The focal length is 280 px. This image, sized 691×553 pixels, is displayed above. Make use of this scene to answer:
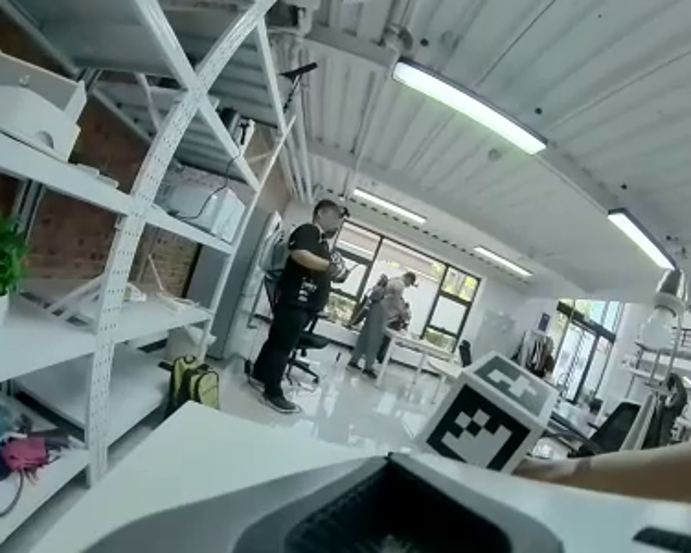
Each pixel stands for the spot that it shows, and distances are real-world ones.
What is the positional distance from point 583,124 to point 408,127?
1.66 m

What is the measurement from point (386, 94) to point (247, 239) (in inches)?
73.30

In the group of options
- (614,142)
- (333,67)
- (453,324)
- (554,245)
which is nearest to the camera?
(614,142)

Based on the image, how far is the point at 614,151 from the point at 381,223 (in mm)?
3591

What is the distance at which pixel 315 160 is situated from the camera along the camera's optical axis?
423.6cm

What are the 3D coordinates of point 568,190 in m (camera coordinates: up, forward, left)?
(1.007, 2.354, -2.295)

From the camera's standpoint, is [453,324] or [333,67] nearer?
[333,67]

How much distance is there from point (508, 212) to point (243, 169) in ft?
11.00

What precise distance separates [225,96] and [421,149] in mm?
2215

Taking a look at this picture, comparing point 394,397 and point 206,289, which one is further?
point 394,397

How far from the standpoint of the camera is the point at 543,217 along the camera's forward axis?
3.05 metres

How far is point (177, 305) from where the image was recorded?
4.399 feet

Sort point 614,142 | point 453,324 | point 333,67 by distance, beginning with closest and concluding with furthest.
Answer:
point 614,142, point 333,67, point 453,324

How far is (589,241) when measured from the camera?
114.42 inches

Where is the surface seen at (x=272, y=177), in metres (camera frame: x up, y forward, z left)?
(1.419, 3.925, 1.040)

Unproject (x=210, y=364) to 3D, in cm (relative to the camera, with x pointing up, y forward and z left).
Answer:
(-74.3, 228.3, 121.1)

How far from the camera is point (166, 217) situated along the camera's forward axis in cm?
93.6

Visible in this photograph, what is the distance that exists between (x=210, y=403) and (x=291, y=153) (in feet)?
10.24

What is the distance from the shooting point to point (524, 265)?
13.436 ft

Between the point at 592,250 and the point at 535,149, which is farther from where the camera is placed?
the point at 592,250

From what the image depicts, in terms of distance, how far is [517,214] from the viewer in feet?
10.83

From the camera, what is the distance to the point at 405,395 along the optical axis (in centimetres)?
326.1

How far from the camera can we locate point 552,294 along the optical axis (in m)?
4.06
